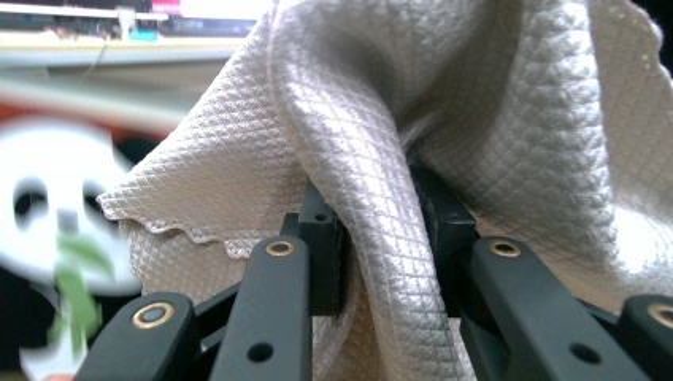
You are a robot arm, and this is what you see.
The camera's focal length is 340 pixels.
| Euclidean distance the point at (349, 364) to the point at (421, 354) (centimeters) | 2.4 |
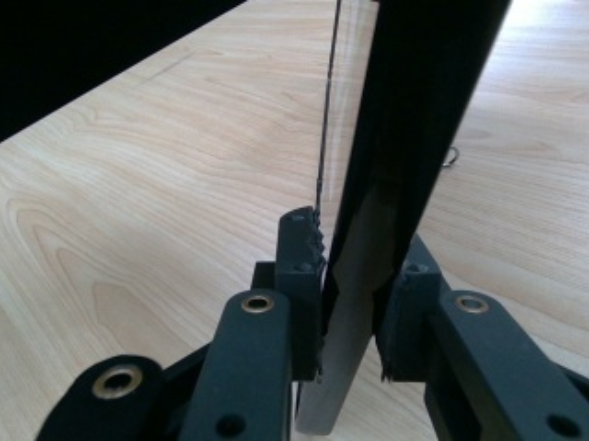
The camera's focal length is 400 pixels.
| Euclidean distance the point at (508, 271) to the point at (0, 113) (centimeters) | 100.9 |
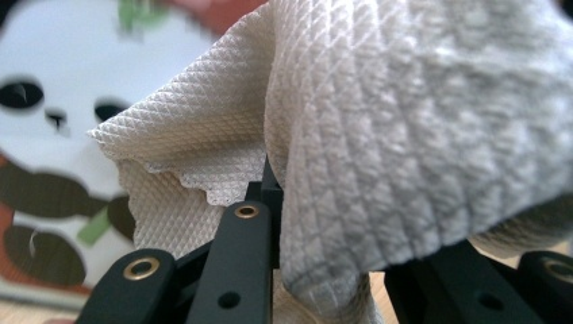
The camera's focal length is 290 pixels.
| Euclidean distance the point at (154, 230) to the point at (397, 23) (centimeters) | 13.3 |
